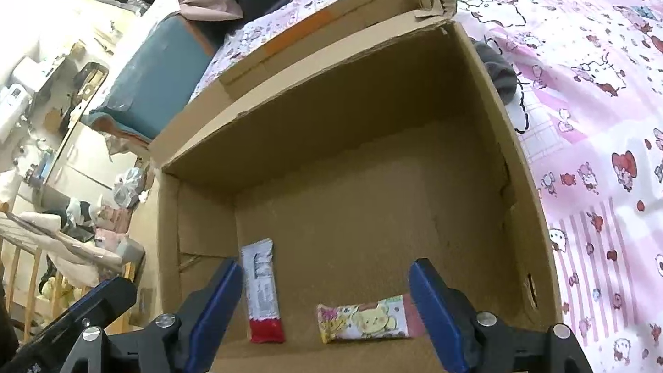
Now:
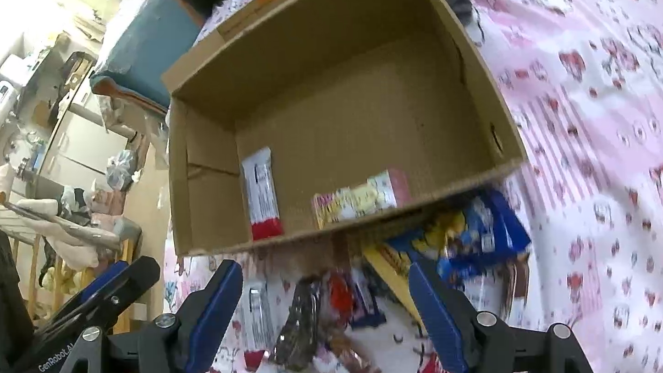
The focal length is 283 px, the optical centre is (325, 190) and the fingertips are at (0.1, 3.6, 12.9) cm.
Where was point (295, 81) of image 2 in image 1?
[305, 163]
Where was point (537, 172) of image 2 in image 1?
[566, 308]
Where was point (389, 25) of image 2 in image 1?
[421, 107]
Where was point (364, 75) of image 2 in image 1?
[386, 169]
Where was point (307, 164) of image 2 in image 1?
[313, 267]
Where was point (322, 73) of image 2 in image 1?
[336, 156]
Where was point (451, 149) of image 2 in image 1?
[477, 277]
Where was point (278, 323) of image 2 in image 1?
out of view
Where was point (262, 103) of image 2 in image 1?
[265, 181]
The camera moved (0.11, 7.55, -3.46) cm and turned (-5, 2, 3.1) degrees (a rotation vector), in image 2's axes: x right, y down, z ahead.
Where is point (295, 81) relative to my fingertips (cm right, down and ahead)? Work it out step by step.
Match in image 1: (305, 163)
Lens distortion: too large to triangulate
Depth by eye ≈ 30.6 cm
Right of the camera ≈ -3.3 cm
Down from the camera ≈ -12.4 cm
From the fingertips = (right, down, depth) - fingertips = (-3.3, -12.4, 30.6) - (0.1, 3.6, 12.9) = (-3.4, -16.0, 17.7) cm
Would the fingertips close on that exact spot? no
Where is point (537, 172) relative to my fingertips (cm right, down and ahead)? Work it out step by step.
Match in image 1: (566, 308)
Lens distortion: too large to triangulate
Depth by eye ≈ 17.7 cm
Right of the camera ≈ 16.8 cm
Down from the camera ≈ -1.4 cm
From the fingertips = (right, down, depth) - fingertips = (16.8, -1.4, 17.7) - (0.1, 3.6, 12.9) = (16.7, -5.0, 4.8) cm
Would the fingertips close on that exact spot? no
